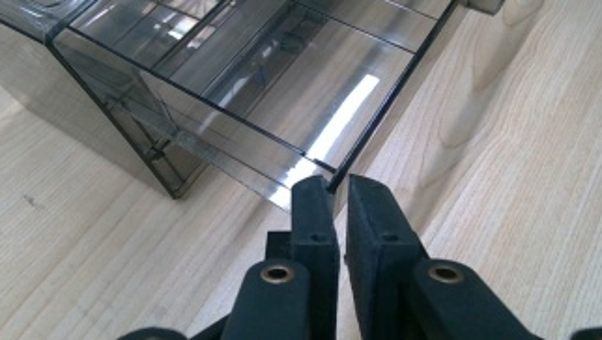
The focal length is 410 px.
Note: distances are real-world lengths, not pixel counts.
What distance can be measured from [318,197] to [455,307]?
4.0 centimetres

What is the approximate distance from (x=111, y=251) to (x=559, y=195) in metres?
0.216

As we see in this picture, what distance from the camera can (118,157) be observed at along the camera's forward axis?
0.651 ft

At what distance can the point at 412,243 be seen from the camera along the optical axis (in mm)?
76

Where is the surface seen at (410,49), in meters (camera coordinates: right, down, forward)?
(0.065, -0.072, 0.246)

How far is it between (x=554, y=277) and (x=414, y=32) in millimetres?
158

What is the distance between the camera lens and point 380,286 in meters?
0.077

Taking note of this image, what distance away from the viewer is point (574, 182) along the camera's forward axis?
0.193 meters

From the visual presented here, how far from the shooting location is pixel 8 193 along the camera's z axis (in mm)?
217

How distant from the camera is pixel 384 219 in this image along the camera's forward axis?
84 millimetres

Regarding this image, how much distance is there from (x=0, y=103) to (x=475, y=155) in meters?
0.282

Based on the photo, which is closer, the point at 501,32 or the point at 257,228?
the point at 257,228

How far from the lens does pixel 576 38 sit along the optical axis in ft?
0.784

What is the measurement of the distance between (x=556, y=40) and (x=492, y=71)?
1.81 inches

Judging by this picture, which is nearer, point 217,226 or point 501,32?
point 217,226

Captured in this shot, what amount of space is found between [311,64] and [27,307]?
195 millimetres

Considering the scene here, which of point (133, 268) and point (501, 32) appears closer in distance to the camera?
point (133, 268)

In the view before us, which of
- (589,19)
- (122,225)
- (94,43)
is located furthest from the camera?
(589,19)

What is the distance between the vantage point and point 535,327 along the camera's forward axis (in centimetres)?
16.2

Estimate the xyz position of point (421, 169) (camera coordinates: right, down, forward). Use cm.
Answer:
(6.0, 0.0, 20.4)

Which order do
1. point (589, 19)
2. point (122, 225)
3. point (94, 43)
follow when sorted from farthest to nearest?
point (589, 19) → point (122, 225) → point (94, 43)

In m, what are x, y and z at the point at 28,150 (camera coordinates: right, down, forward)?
(-0.157, -0.011, 0.231)

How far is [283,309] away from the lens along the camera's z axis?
0.201 ft
